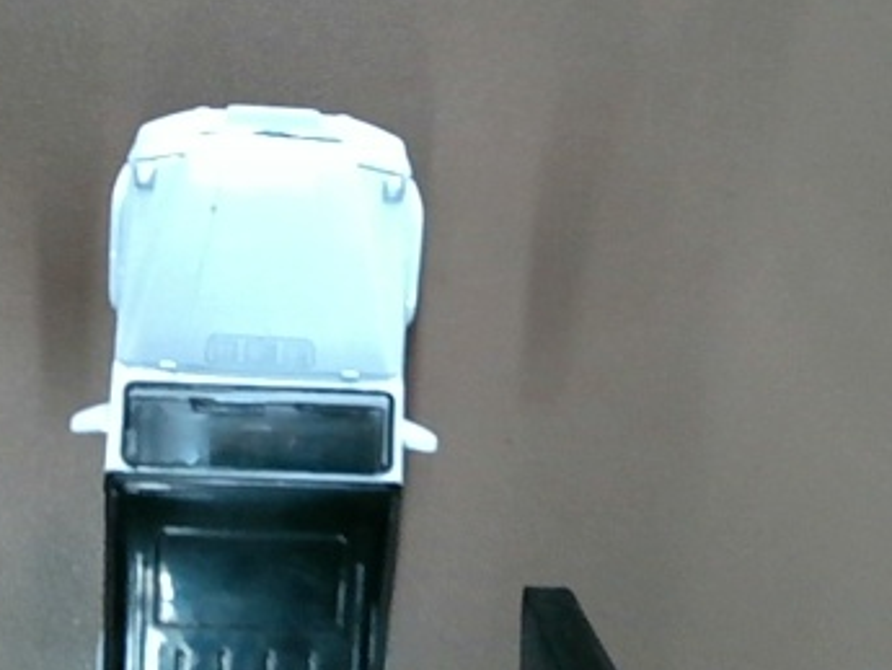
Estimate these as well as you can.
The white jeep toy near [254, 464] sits 3.6 centimetres from the gripper's fingertips.
